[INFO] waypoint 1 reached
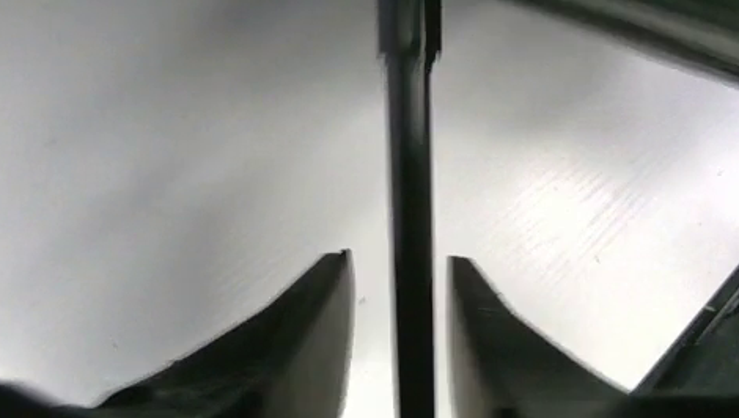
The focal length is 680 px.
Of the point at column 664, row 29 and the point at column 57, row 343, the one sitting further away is the point at column 57, row 343.
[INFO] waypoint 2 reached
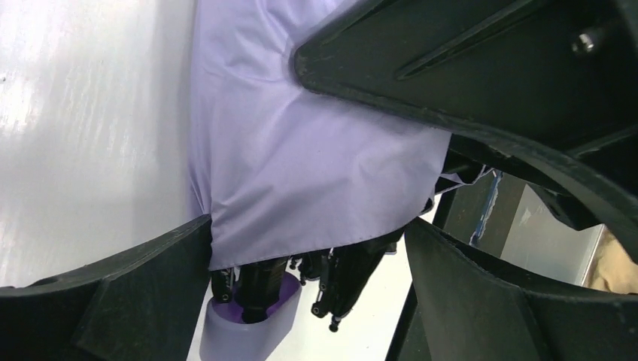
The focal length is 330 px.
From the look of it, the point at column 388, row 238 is 0.115 m from the camera.
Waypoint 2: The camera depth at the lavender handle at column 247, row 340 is 0.126 m.
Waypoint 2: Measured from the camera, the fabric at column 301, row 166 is 0.109 m away.
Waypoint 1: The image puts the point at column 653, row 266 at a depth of 0.403 m.
